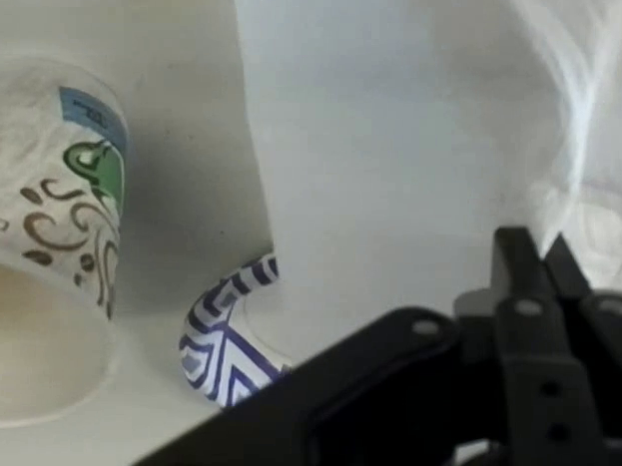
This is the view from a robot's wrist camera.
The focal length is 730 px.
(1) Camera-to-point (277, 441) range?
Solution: 3.8 in
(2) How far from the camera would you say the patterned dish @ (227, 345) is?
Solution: 15.3 in
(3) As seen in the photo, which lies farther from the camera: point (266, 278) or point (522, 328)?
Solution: point (266, 278)
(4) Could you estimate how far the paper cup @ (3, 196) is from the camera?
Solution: 8.9 in
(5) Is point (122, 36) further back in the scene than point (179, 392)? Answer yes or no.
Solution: no
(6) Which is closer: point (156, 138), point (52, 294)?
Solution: point (52, 294)
